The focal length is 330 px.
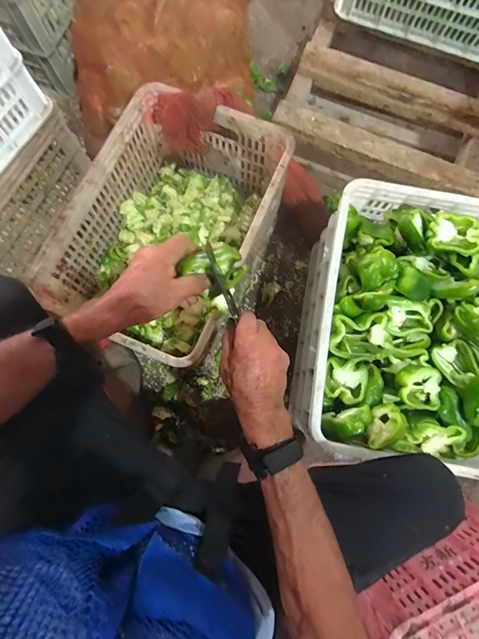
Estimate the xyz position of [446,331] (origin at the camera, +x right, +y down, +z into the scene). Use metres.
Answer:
(0.396, 0.024, 0.638)

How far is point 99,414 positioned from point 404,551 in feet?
1.355

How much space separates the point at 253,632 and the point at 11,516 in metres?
0.301

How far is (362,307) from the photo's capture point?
59.6 centimetres

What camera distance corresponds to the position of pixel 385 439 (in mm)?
540

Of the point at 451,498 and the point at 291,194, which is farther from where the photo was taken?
the point at 291,194

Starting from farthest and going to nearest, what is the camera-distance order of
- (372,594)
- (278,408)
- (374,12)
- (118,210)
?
(374,12), (118,210), (372,594), (278,408)

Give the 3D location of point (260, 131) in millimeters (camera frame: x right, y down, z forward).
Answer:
(43, -387, 684)

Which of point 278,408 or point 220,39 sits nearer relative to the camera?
point 278,408

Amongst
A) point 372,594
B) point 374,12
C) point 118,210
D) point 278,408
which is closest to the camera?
point 278,408

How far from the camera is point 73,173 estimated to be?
32.12 inches

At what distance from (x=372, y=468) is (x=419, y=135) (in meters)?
0.934

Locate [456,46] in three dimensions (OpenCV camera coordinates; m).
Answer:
(0.552, -0.694, 0.847)

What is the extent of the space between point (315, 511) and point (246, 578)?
141mm

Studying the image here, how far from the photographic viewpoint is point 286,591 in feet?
1.109

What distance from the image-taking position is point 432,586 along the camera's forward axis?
1.862 feet

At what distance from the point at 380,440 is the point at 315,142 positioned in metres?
0.721

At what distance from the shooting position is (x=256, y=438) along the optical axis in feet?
1.212

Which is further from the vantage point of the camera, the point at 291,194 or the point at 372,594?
the point at 291,194

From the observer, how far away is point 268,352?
1.274 feet

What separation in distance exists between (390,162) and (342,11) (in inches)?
16.80

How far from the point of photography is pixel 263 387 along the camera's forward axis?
1.277ft

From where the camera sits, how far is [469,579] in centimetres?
54.9
